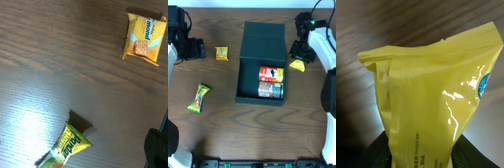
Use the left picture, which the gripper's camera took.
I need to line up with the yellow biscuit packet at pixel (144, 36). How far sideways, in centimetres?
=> 10.9 to the right
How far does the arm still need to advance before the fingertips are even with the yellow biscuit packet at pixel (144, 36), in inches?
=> 6.6
